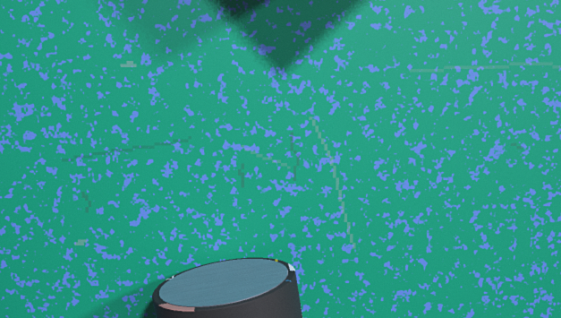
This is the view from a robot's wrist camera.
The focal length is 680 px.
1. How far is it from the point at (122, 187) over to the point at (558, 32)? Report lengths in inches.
Around 4.4in.
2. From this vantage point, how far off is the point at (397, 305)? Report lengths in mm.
Around 175mm.
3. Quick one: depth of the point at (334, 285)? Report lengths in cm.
Around 17.3cm.
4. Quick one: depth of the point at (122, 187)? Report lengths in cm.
Around 16.5cm.
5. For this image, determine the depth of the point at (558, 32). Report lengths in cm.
Around 16.8cm.
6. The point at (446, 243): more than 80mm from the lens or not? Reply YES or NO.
YES.
